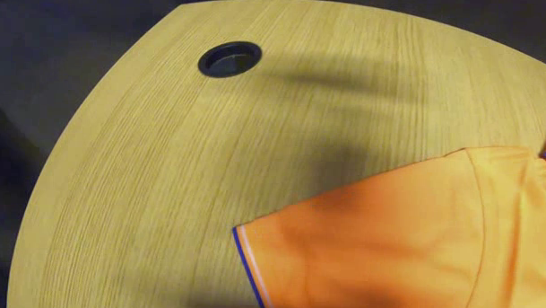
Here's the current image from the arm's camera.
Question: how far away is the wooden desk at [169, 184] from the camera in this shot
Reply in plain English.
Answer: It's about 187 millimeters away.

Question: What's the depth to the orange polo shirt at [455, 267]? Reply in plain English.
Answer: The orange polo shirt at [455, 267] sits about 128 millimeters away.

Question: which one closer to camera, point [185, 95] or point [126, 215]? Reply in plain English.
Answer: Should be point [126, 215].

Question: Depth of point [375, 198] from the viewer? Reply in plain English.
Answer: Point [375, 198] sits about 158 millimeters away.

